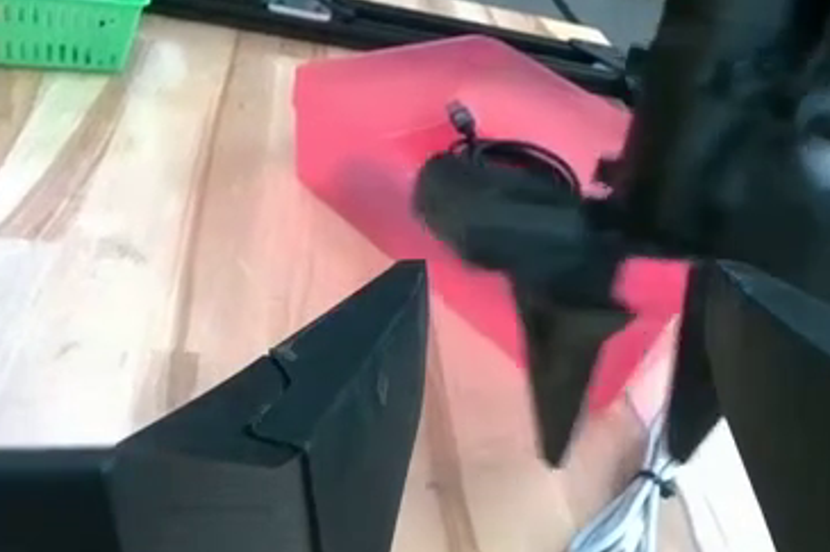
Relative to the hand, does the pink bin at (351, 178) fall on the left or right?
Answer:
left
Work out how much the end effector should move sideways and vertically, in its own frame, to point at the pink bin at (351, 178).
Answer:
0.101 meters left, 0.094 meters down
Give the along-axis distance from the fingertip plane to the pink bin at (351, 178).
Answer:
0.287 meters
